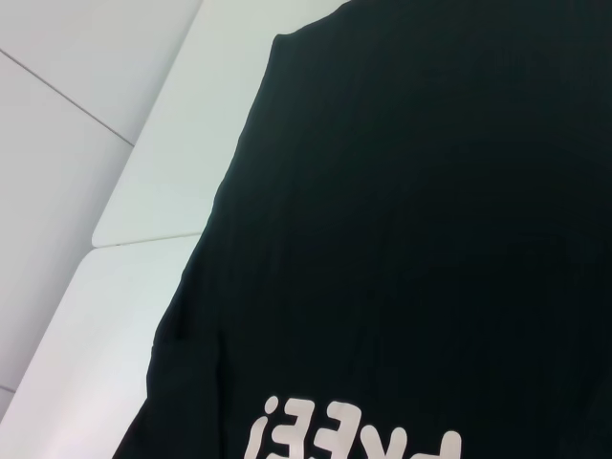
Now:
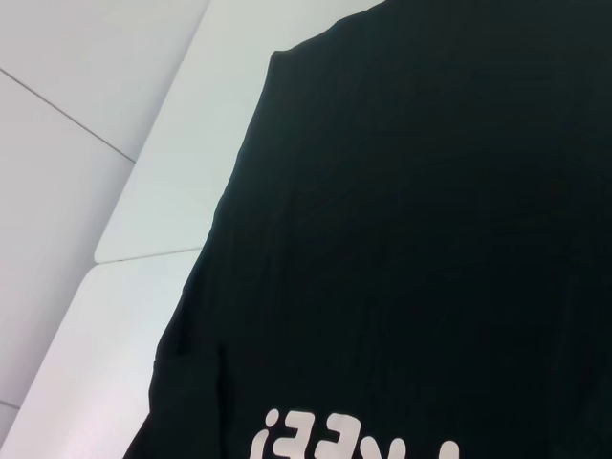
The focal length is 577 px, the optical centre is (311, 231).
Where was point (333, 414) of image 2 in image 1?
[333, 402]
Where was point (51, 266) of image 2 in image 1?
[48, 249]
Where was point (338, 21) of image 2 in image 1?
[342, 5]
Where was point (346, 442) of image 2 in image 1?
[346, 430]
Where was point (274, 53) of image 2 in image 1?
[277, 36]
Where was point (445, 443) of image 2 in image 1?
[447, 433]
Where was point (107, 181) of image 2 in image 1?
[105, 164]
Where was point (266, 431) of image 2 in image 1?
[265, 418]
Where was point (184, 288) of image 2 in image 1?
[183, 273]
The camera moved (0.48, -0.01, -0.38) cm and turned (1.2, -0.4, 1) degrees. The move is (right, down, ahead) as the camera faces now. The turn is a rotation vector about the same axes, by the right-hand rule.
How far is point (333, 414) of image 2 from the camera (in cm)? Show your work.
Same point in image 1: (333, 402)
Lens distortion: small
Without the rotation = (333, 402) rotated by (-1.2, 0.4, -1) degrees = (340, 415)
Disparity in x = 340 - 333 = 7 px, too small to triangulate
Depth by eye ≈ 40.0 cm
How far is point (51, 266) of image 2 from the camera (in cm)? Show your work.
Same point in image 1: (48, 249)
Lens distortion: small
Without the rotation = (48, 249) rotated by (-1.2, 0.4, -1) degrees = (53, 266)
Disparity in x = 53 - 51 = 2 px, too small to triangulate
Depth by eye ≈ 78.4 cm
